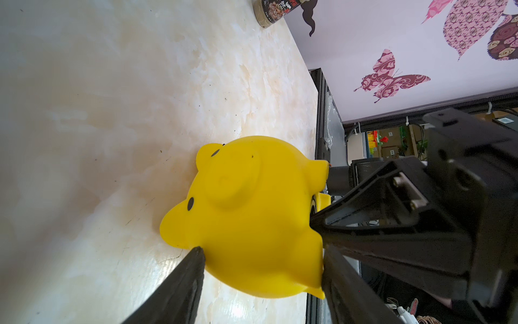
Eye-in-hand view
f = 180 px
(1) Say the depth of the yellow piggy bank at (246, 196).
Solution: Roughly 10.3 centimeters from the viewpoint.
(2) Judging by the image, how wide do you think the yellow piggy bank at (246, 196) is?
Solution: 9.7 centimeters, roughly.
